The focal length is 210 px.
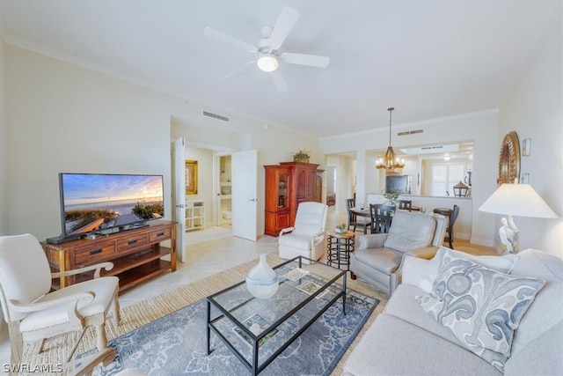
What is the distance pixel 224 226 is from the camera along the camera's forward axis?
5941mm

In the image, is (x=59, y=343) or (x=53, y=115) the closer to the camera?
(x=59, y=343)

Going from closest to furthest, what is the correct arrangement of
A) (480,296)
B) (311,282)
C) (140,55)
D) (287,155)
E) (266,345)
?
(480,296)
(266,345)
(311,282)
(140,55)
(287,155)

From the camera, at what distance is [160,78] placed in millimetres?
3002

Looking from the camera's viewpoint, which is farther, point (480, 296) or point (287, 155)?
point (287, 155)

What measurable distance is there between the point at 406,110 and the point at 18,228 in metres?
5.99

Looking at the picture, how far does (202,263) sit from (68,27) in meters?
3.19

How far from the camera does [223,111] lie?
13.7ft

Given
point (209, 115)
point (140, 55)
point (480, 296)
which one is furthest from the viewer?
point (209, 115)

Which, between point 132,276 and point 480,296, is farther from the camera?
point 132,276

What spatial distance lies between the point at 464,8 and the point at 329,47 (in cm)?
113

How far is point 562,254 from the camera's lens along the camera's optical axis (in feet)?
5.37

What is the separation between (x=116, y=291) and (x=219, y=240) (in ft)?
9.03

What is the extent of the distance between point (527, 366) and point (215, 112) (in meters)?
4.51

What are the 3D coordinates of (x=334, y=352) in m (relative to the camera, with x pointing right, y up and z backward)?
(0.42, -1.29, -1.62)

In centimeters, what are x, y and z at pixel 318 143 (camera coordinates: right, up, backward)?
(123, 145, -680)

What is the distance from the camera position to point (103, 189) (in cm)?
233

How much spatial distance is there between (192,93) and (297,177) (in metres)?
2.83

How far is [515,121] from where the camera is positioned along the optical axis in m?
2.96

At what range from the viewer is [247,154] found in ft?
15.4

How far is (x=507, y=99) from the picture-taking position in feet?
11.3

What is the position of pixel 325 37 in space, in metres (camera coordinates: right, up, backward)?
(0.45, 1.51, -2.07)

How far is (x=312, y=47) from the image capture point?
225 centimetres
